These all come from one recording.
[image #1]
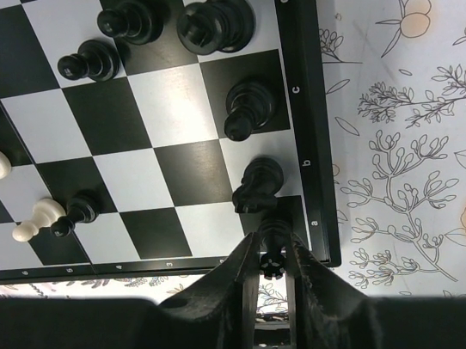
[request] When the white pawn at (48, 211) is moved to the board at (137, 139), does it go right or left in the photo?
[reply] right
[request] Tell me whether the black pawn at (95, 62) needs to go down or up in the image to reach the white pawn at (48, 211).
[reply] down
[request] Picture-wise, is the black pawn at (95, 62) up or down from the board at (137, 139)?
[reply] up
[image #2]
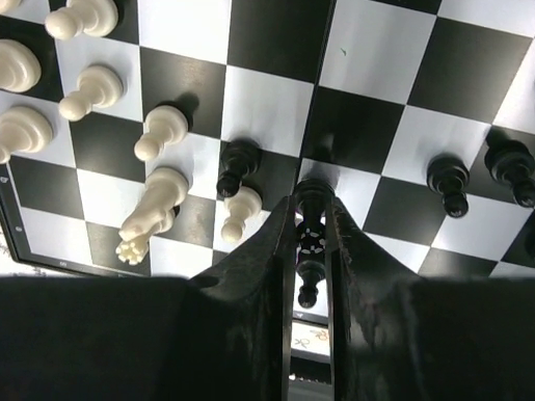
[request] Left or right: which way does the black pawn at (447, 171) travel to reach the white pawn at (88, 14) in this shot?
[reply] left
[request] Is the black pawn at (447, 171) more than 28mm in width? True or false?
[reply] False
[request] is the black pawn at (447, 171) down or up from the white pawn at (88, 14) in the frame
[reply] down
